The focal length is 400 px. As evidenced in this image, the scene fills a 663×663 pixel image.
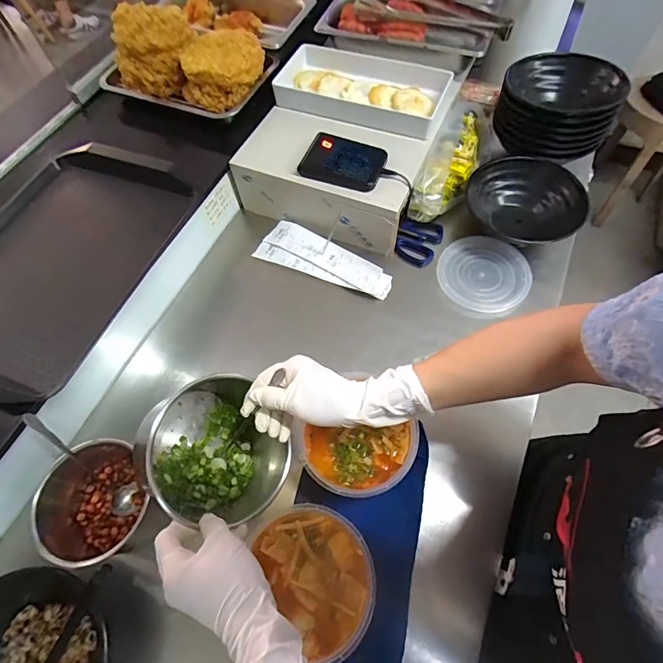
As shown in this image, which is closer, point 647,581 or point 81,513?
point 647,581

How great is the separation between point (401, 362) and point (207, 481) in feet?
1.062

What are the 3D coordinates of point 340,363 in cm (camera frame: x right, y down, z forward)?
(1.4, 5.1, 63.1)

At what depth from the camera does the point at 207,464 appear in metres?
0.456

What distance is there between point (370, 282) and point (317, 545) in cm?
40.3

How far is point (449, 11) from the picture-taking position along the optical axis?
0.705 metres

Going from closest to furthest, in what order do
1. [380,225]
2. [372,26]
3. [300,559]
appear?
[300,559]
[380,225]
[372,26]

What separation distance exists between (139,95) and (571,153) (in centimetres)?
77.3

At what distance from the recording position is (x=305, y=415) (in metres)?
0.383

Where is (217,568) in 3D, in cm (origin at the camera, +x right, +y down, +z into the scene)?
(-9.3, 19.4, 32.5)

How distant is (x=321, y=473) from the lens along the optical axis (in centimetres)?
47.3

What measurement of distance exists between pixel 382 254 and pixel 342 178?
0.150 m

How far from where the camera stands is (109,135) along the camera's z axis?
818 mm

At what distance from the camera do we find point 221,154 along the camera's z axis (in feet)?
2.454

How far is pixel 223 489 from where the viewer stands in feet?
1.481

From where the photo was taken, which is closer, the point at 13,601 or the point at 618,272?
the point at 13,601

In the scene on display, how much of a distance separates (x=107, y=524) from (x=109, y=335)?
288 millimetres

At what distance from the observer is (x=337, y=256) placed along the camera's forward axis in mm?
690

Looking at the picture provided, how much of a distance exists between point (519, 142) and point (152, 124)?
671 mm

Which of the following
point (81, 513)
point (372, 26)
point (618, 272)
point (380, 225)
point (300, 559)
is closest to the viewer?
point (300, 559)

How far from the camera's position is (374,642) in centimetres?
45.8

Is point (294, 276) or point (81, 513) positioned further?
point (294, 276)

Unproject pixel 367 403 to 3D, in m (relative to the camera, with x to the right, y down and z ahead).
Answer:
(0.035, 0.069, 0.380)
